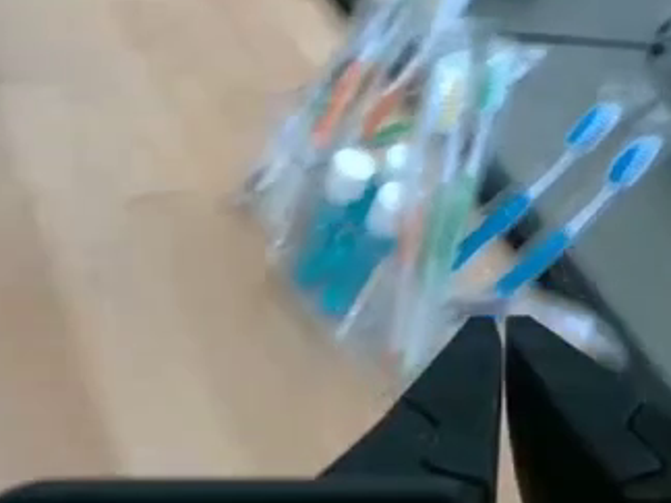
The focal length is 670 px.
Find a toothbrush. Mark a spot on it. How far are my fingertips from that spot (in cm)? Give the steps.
Where the fingertips would meet: at (499, 343), depth: about 10.9 cm
Toothbrush: at (599, 121), depth: about 33.6 cm
Forward = object depth - fingertip depth = 33.6 - 10.9 = 22.7 cm
Right of the fingertips: about 7.2 cm
Down from the fingertips: about -7.2 cm
Total distance = sqrt(forward^2 + right^2 + down^2) = sqrt(22.7^2 + 7.2^2 + (-7.2)^2) = 24.9 cm
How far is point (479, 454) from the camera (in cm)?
6.3
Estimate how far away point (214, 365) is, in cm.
34.8
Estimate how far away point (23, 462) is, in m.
0.281
